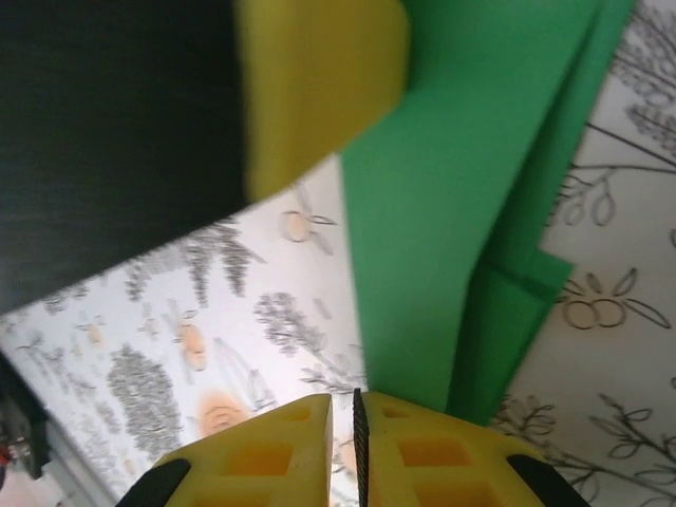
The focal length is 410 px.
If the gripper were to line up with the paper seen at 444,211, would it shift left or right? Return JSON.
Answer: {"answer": "right"}
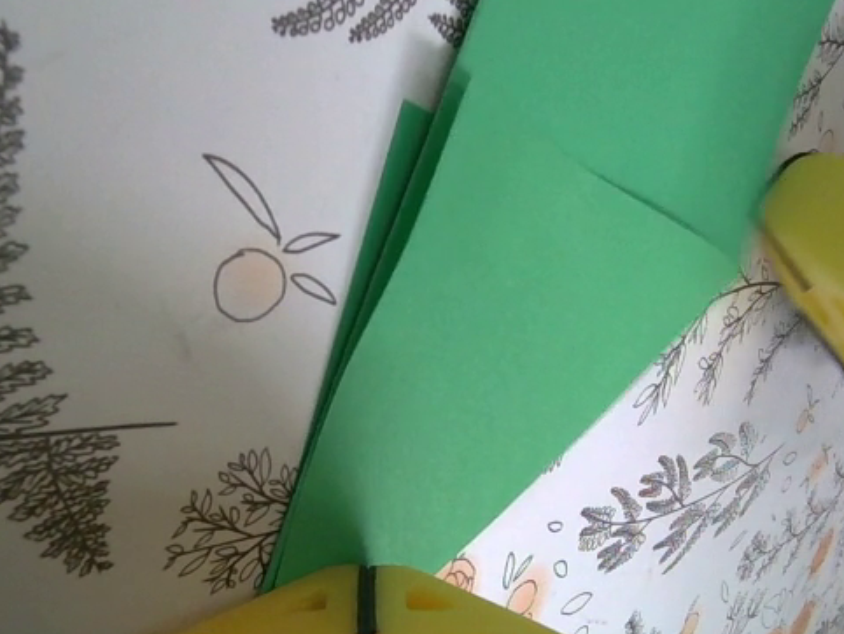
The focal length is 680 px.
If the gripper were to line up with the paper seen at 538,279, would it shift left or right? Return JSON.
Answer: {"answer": "right"}
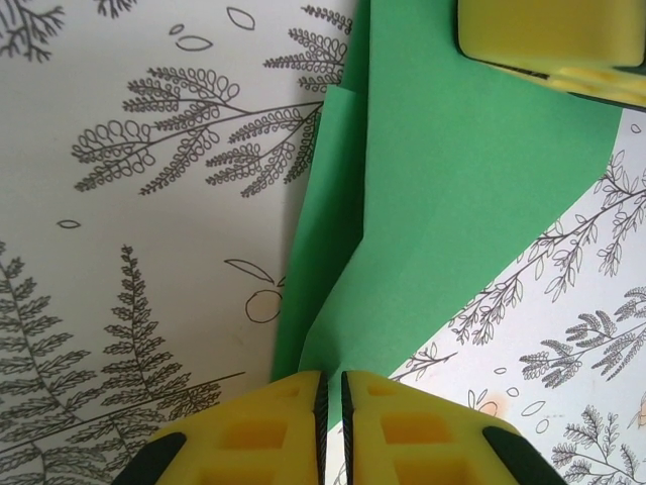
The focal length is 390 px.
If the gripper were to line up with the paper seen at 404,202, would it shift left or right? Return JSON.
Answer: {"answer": "right"}
